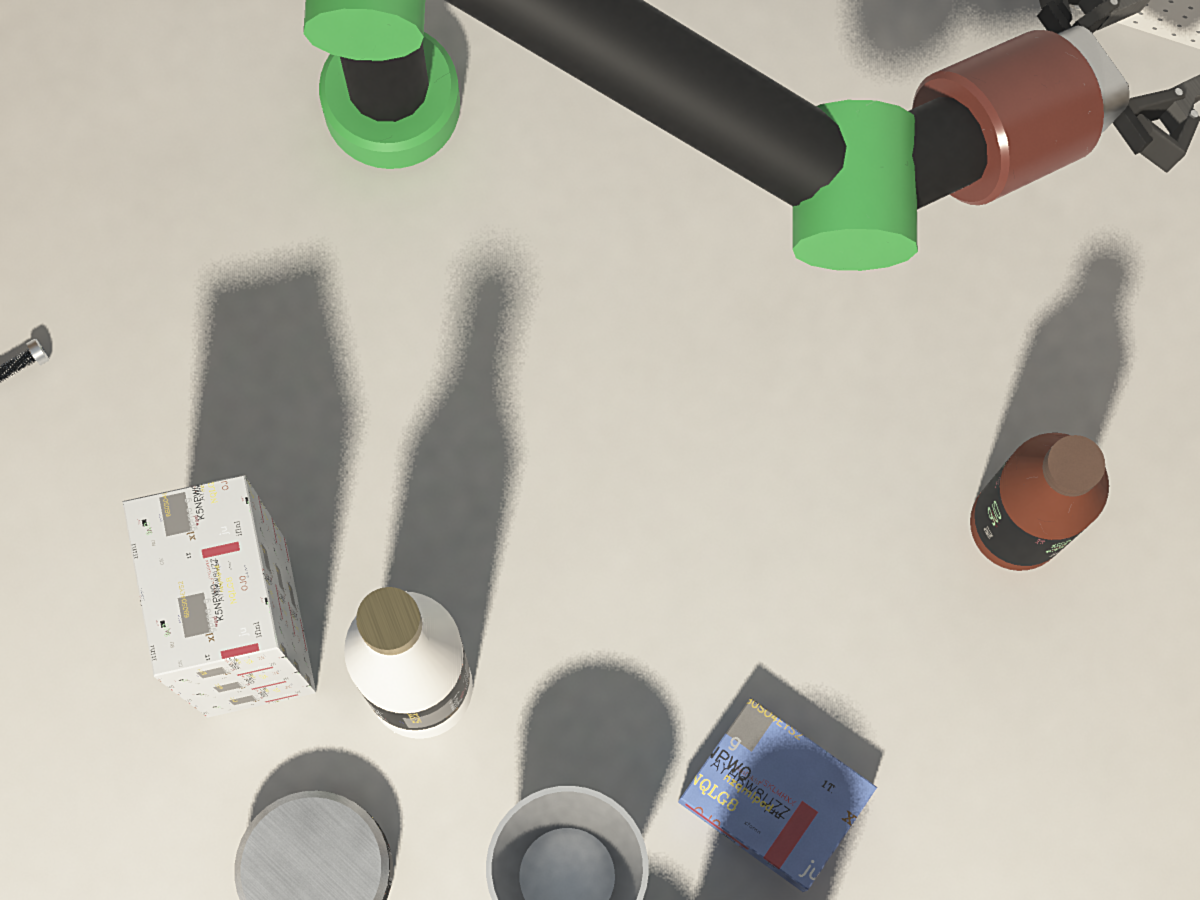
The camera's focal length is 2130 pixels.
Question: So how far away from us is the box at pixel column 777, row 795 in this picture, in centimetres? Round it. Spell it out.
Answer: One hundred nineteen centimetres.

Question: I'd like the distance from the camera to the bottle at pixel column 409, row 662. I need it in centimetres. Round it. Spell it out.
Answer: One hundred four centimetres.

Question: Give me the depth of the spot at column 692, row 370. I need it in centimetres. Round it. Spell it out.
Answer: One hundred twenty-seven centimetres.

